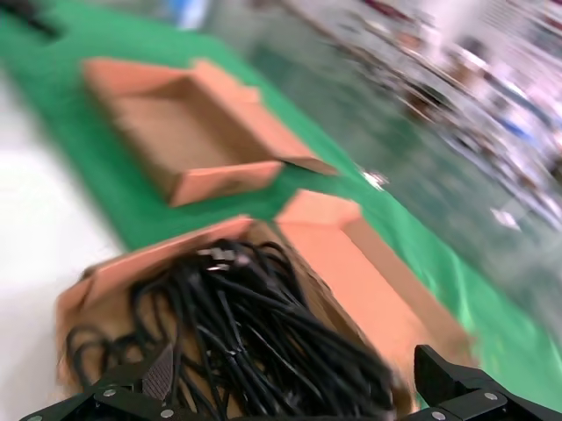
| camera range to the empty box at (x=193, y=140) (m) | 0.53 |
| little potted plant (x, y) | No little potted plant visible. |
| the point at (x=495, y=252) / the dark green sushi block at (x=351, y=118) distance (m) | Not in frame. |
